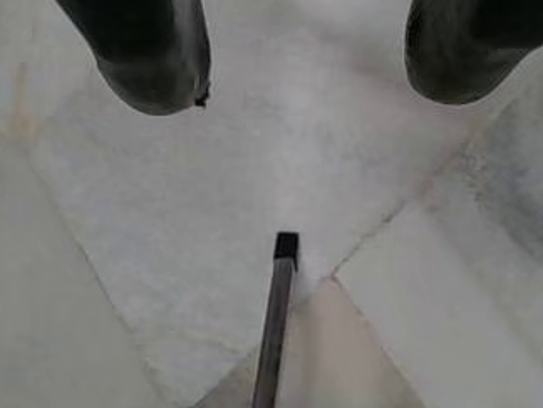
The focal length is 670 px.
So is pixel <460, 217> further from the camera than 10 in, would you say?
yes
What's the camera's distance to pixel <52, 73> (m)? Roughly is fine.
0.67 m
